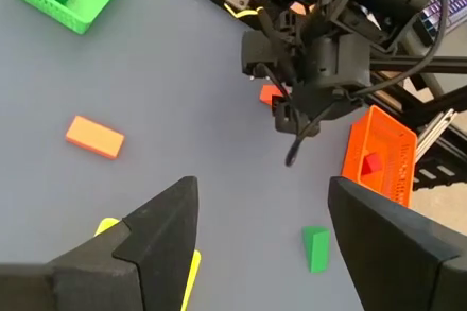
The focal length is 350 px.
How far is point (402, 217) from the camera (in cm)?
7.4
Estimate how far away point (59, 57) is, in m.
0.436
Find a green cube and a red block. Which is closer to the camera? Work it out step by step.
Green cube: pixel (315, 234), depth ≈ 50.2 cm
Red block: pixel (372, 165), depth ≈ 58.7 cm
Comparison: 50.2 < 58.7
Closer: green cube
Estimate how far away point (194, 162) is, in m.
0.475
